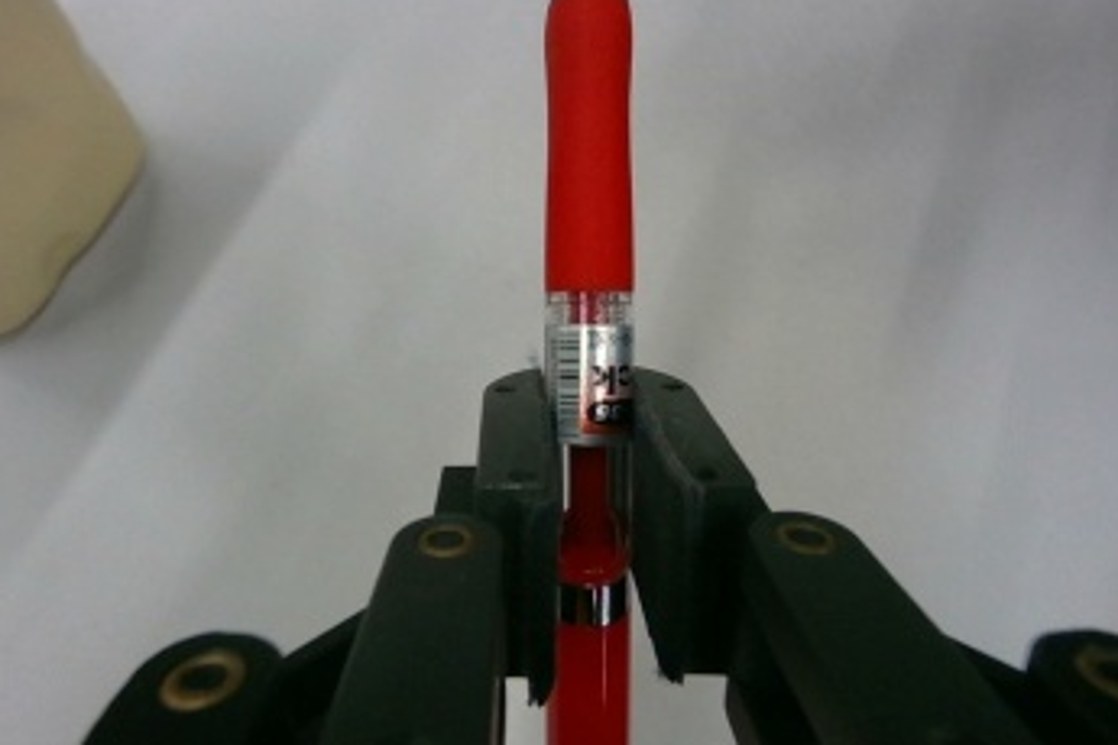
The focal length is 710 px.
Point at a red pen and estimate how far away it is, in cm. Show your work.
Position in the image: (588, 225)
Edges: (546, 378), (630, 378)
Apparent size = 630 - 546 = 84 px
Physical size ≈ 1.3 cm
Depth = focal length × physical size / apparent size = 710 × 1.3 / 84 = 11.0 cm
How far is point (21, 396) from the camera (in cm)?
19.0
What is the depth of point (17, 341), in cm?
19.5
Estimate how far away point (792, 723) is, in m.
0.064
